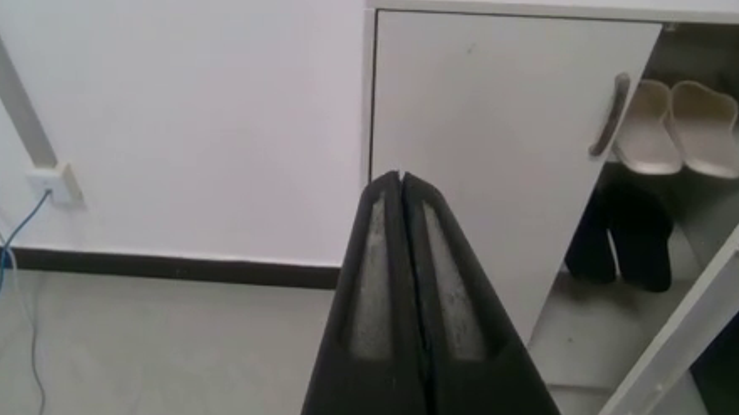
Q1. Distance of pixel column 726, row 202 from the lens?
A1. 82.7 centimeters

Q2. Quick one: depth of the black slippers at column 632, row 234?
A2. 92.0 centimeters

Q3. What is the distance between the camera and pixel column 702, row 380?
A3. 112.0 centimeters

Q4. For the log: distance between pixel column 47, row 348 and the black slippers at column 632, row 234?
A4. 118.5 centimeters

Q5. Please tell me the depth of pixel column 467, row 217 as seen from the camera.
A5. 69.6 centimeters

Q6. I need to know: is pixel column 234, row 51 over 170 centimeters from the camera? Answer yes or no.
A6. no

